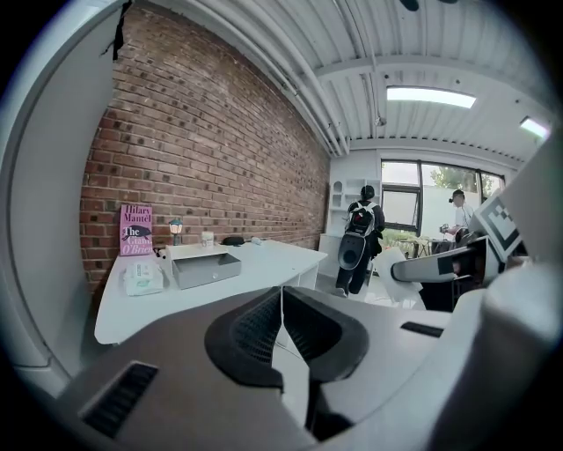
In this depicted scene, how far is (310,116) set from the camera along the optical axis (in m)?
1.608

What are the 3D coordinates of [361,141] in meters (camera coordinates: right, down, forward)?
(1.857, -1.847, 2.438)

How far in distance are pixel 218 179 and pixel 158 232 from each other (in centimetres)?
51.2

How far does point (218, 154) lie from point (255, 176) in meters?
0.382

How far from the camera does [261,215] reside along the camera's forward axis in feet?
4.149

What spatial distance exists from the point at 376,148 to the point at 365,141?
0.282m

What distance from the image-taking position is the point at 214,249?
1.792ft

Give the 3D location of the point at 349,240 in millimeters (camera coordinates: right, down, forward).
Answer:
(916, 231, 1612)

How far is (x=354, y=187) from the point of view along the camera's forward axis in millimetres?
2477

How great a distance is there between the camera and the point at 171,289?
0.312 m

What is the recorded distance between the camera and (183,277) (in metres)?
0.326

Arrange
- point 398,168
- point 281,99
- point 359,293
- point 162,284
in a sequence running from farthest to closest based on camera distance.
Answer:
point 398,168
point 359,293
point 281,99
point 162,284

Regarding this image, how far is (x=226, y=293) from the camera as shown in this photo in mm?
365

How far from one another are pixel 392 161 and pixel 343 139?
1483 mm

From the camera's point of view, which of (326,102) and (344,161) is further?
(344,161)

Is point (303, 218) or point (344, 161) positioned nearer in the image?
point (303, 218)

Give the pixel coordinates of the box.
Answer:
(204, 267)

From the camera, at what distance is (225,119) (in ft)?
2.645
